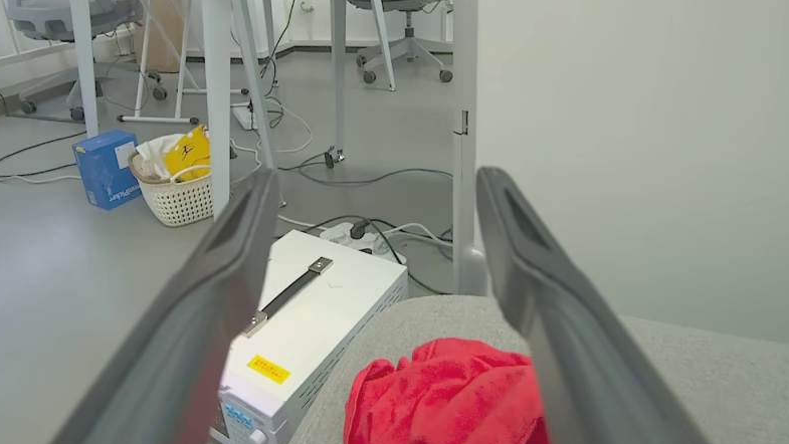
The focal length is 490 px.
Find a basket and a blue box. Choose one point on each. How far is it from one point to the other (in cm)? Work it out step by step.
Basket: pixel (178, 201), depth ≈ 133.1 cm
Blue box: pixel (102, 154), depth ≈ 141.8 cm
Offset across the image ≈ 28.7 cm
Depth offset = 141.8 - 133.1 = 8.7 cm
Total distance = √(offset across the image² + depth offset²) = √(28.7² + 8.7²) = 30.0 cm
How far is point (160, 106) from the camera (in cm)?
238.8
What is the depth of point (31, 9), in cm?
215.9
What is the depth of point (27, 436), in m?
0.792
